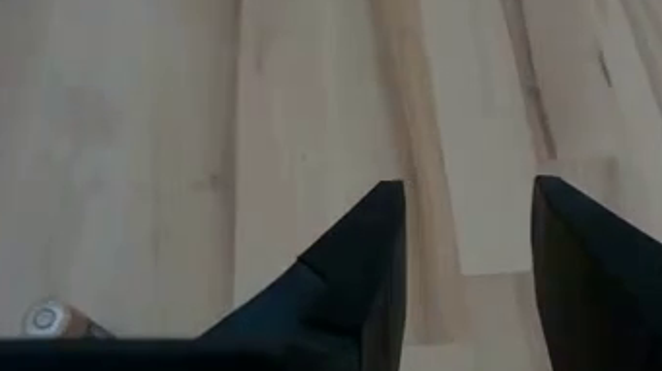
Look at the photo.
In the tool frame, where vertically is the battery at (x=55, y=319) compared with the gripper's line of pointing?
Options: down 2.9 inches | up 2.9 inches

down 2.9 inches

Should the hand be moved left or right to match up with the battery at (x=55, y=319)?
Options: right | left

left

how far is the battery at (x=55, y=319) in front of gripper along the direction its pointing
Options: 3.8 inches | 2.3 inches | 1.4 inches

2.3 inches

